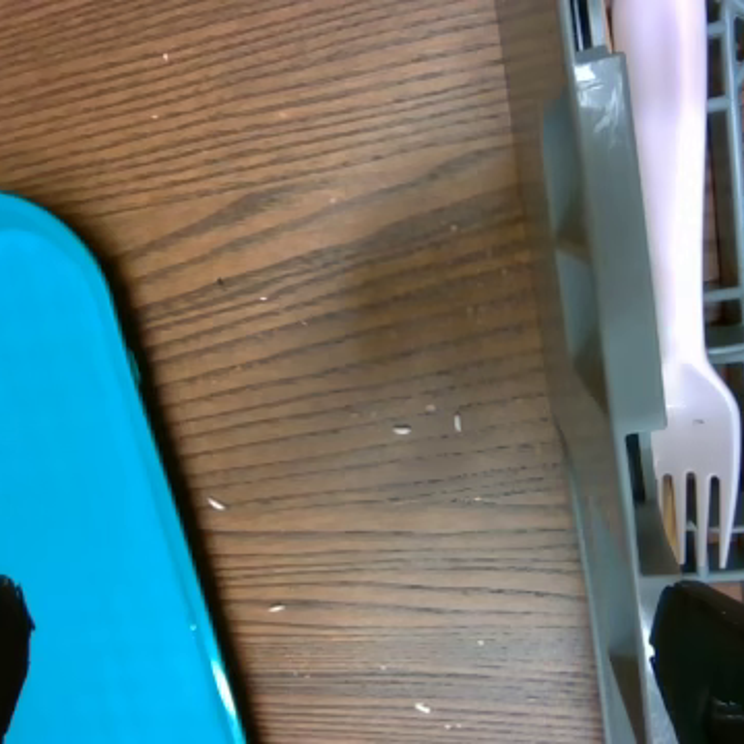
Question: Say whether the arm needs to shift left or right to align with the white fork seen at (660, 42).
Answer: right

Question: How far in front of the end effector tip, along its axis, is the white fork seen at (660, 42)? Roughly is fine.
Answer: about 0.11 meters

Question: gripper cam: up or down to line up with the white fork seen at (660, 42)?
Answer: up

